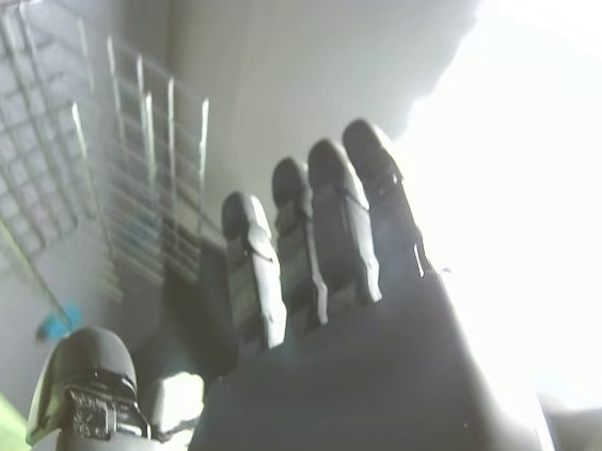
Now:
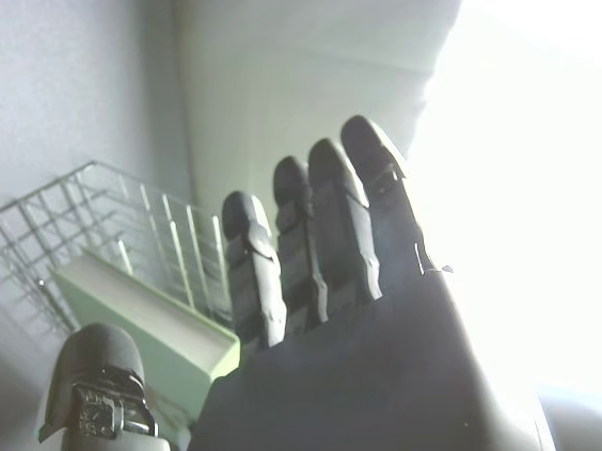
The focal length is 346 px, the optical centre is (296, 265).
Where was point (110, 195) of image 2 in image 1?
[63, 45]
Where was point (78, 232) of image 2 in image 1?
[14, 90]
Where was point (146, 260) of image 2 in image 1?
[101, 144]
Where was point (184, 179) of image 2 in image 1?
[159, 50]
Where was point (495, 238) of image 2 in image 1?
[495, 196]
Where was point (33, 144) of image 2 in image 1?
out of view
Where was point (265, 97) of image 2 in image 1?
out of view
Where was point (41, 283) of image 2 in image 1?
out of view
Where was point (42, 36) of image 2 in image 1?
out of view
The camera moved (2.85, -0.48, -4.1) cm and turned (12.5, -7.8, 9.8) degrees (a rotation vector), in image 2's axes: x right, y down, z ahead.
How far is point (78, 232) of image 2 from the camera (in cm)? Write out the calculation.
Match in image 1: (14, 90)
Lens distortion: small
With the camera's turn undone = (14, 90) rotated by (-12.5, 7.8, -9.8) degrees = (84, 226)
Disparity in x = 84 - 78 = 6 px, too small to triangulate
Depth: about 35.0 cm
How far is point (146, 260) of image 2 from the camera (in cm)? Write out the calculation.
Match in image 1: (101, 144)
Lens distortion: small
With the camera's turn undone = (101, 144) rotated by (-12.5, 7.8, -9.8) degrees = (155, 256)
Disparity in x = 155 - 146 = 9 px, too small to triangulate
Depth: about 45.6 cm
